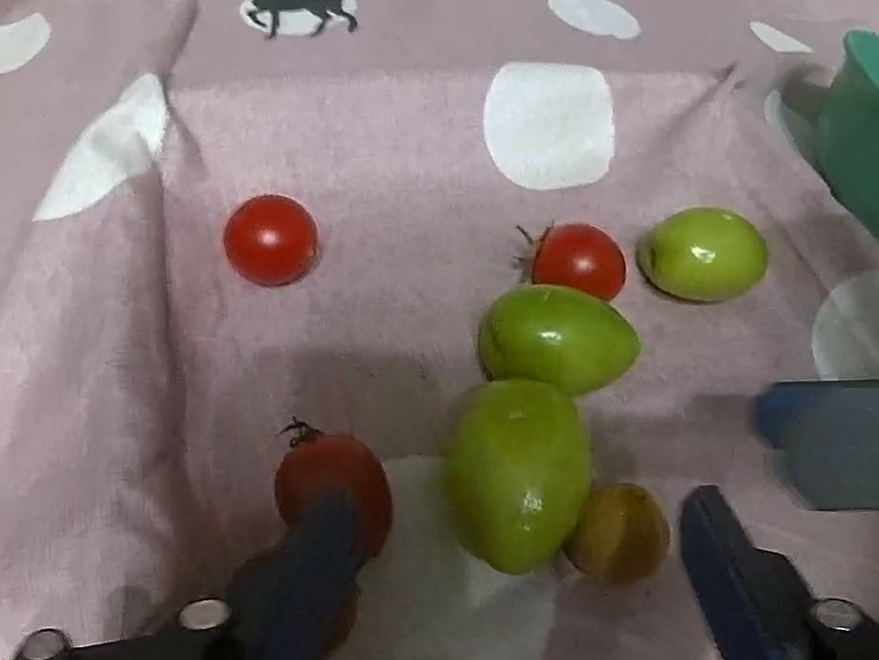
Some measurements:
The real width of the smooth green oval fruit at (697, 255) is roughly 3.4 centimetres.
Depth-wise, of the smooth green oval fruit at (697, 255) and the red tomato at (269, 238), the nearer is the red tomato.
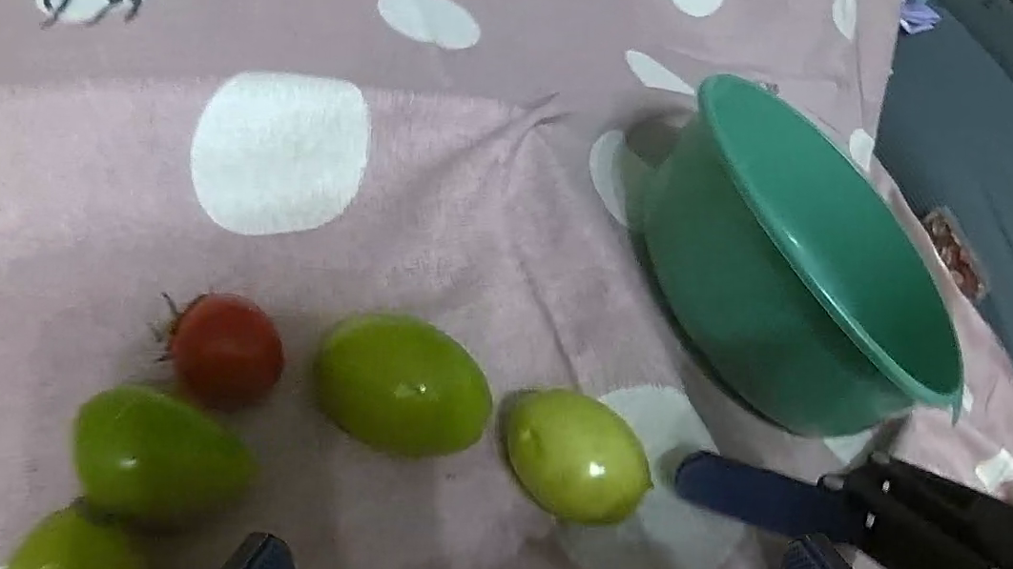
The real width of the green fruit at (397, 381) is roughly 5.0 centimetres.
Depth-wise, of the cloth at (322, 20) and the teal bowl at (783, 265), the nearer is the teal bowl.
